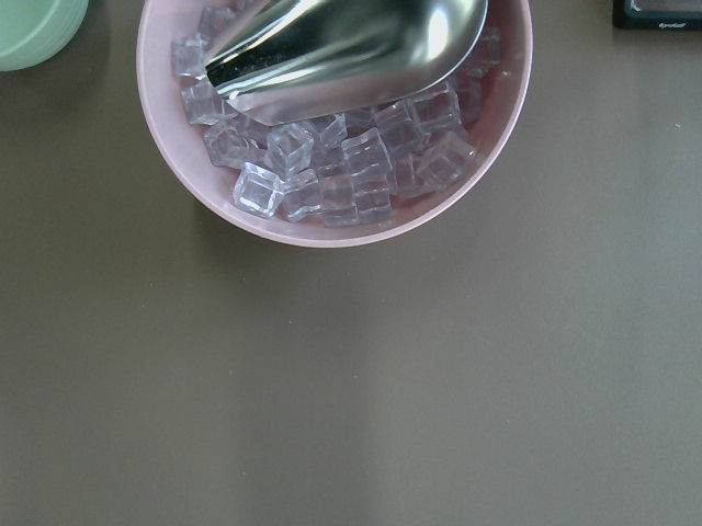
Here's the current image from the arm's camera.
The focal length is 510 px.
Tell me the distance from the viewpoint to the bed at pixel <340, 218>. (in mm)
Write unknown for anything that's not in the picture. unknown
Can you tell if point <168, 180> is closer to the camera than the ice bowl at pixel <328, 121>? Yes or no? Write unknown for anything that's not in the picture. No.
